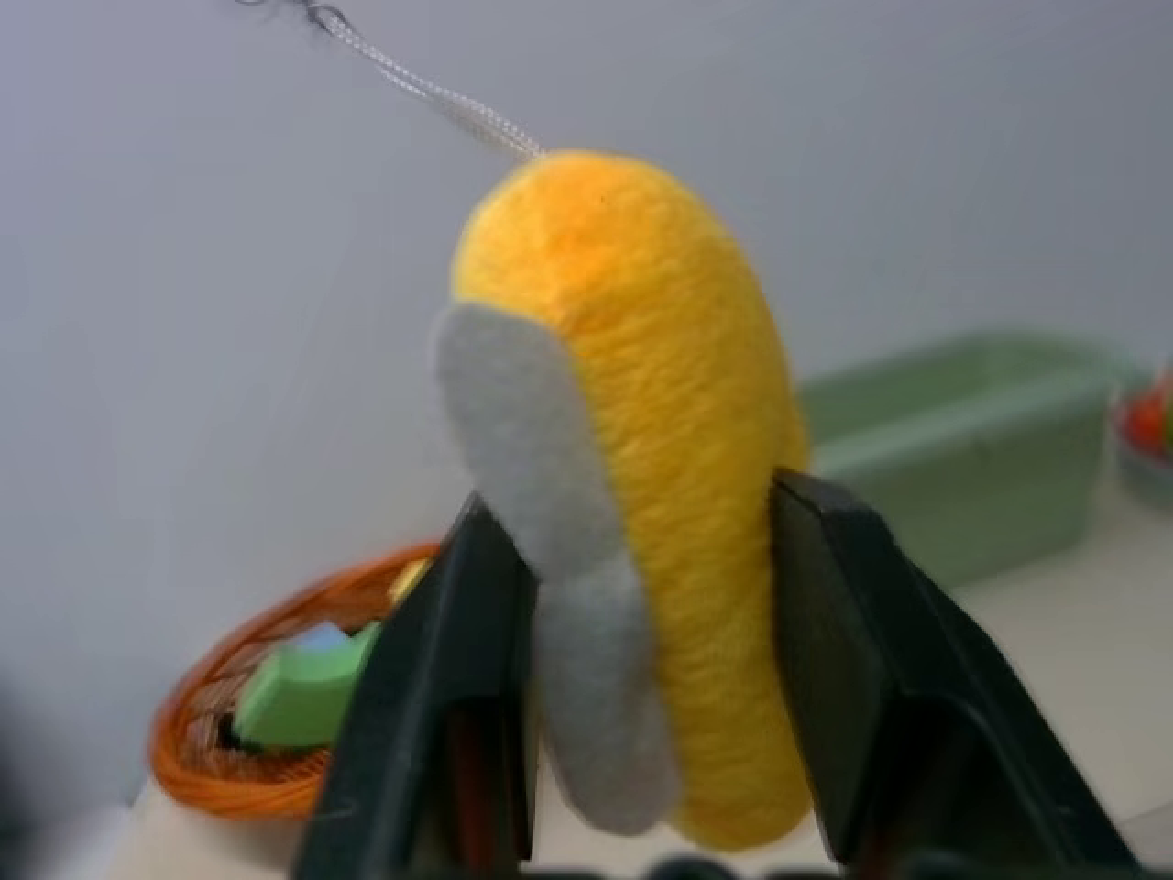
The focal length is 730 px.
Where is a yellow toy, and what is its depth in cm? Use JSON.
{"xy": [613, 371], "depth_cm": 8.1}
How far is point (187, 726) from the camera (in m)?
0.47
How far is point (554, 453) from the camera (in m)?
0.08
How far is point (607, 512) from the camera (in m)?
0.08
